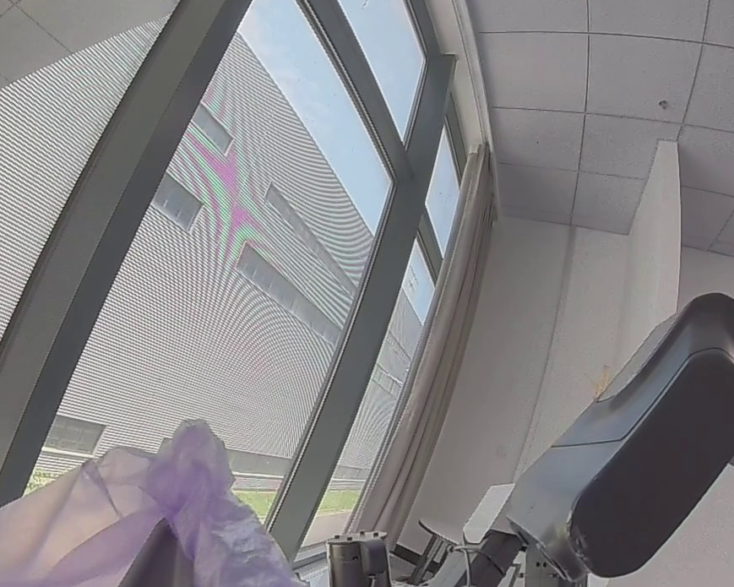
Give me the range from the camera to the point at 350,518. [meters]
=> 2.47 meters
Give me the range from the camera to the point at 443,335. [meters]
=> 2.82 meters
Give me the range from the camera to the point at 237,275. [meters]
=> 1.25 meters
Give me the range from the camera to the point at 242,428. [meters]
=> 1.43 meters
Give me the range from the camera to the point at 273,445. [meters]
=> 1.65 meters
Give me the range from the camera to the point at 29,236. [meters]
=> 0.64 meters
